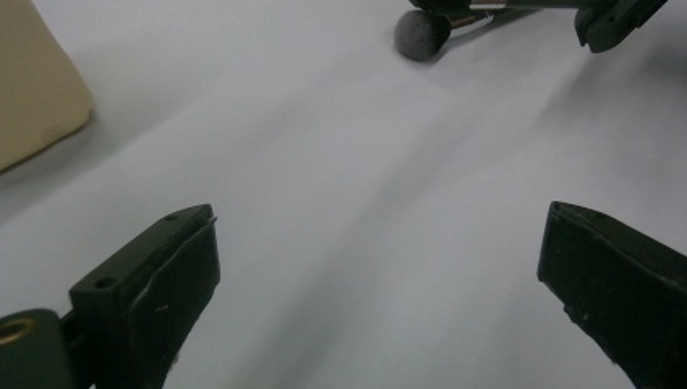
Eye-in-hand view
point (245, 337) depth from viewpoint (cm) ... 14.6
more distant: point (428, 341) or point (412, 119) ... point (412, 119)
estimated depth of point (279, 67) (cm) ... 23.8
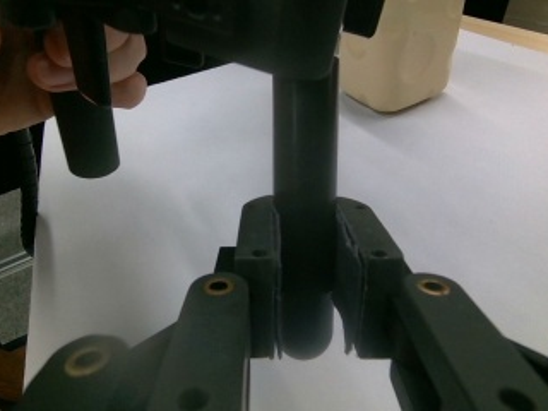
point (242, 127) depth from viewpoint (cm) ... 34.9
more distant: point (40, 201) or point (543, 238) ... point (40, 201)
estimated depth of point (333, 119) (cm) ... 7.8
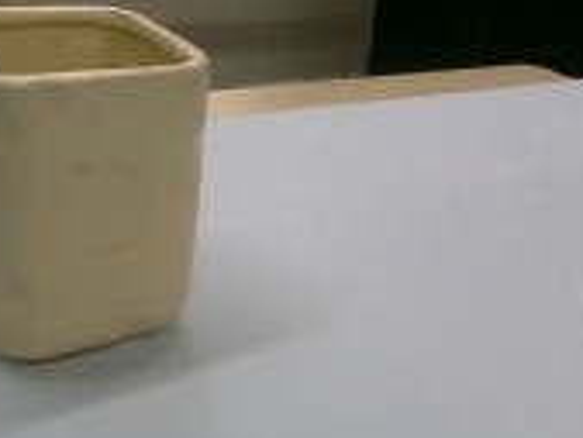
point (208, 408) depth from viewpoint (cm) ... 25.9
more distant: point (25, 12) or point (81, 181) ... point (25, 12)
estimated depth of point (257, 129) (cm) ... 49.8
